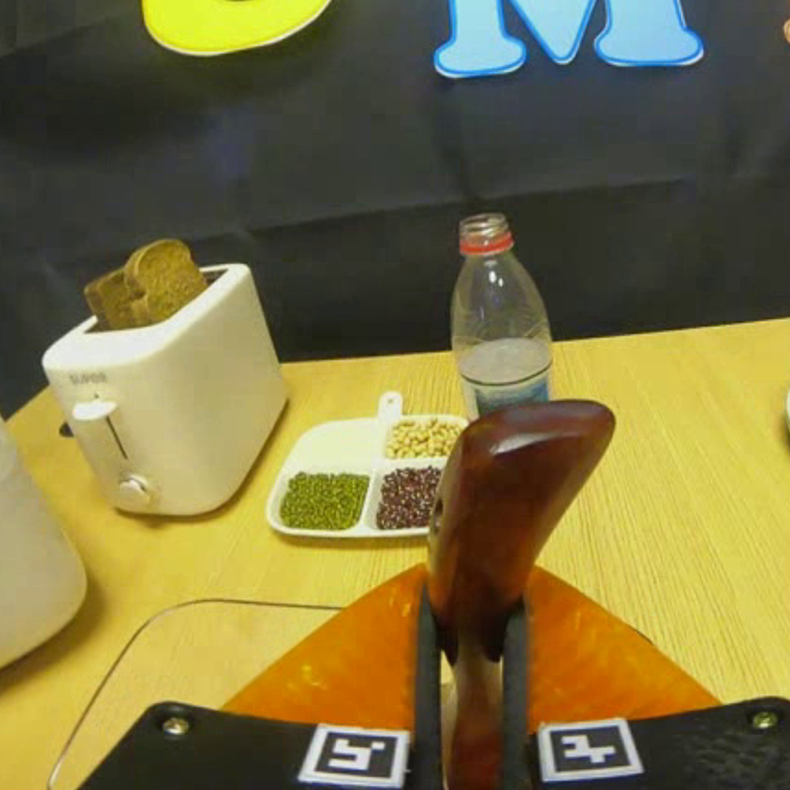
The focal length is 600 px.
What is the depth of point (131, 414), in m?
0.368
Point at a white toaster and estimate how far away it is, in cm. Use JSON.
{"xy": [167, 408], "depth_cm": 38.0}
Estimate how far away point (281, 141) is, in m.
0.707
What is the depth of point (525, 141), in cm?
70.1
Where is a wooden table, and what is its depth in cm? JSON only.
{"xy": [718, 547], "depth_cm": 32.9}
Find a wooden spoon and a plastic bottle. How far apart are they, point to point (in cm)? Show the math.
Wooden spoon: at (508, 482), depth ≈ 9.1 cm
Plastic bottle: at (499, 336), depth ≈ 35.3 cm
Offset in the image plane ≈ 2.1 cm
Depth offset = 35.3 - 9.1 = 26.2 cm
Straight-line distance = √(offset in the image plane² + depth offset²) = √(2.1² + 26.2²) = 26.3 cm
